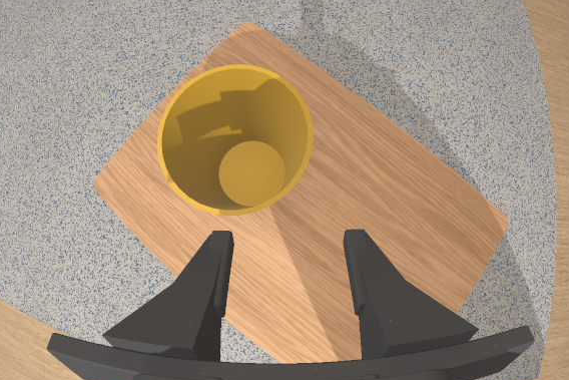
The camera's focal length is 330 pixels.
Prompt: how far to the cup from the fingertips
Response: 18.2 centimetres

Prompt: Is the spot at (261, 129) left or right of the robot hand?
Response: Left

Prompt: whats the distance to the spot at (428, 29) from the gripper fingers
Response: 32.4 centimetres

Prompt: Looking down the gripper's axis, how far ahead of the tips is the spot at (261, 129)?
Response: 15.9 centimetres

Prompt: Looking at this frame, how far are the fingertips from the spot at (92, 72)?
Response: 32.9 centimetres

